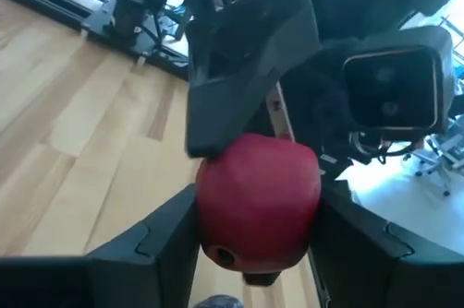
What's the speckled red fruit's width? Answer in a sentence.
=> It measures about 3.6 centimeters.
